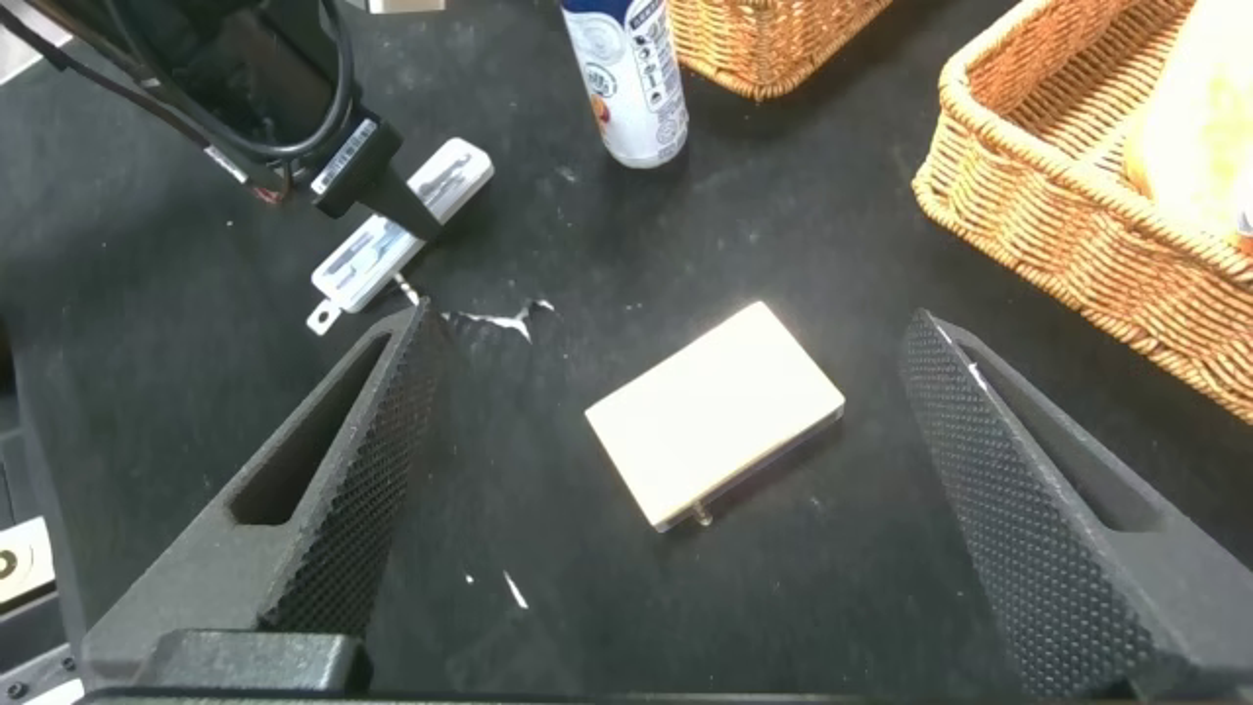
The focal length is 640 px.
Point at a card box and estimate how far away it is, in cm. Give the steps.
Location: (715, 412)
Edge pixels: (625, 480), (811, 361)
Size in pixels = √((811 - 625)² + (480 - 361)²) = 221 px
Physical size ≈ 9.6 cm
Distance = focal length · physical size / size in pixels = 640 · 9.6 / 221 = 27.8 cm
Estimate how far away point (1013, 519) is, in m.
0.096
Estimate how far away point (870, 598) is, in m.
0.246
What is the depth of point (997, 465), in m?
0.100
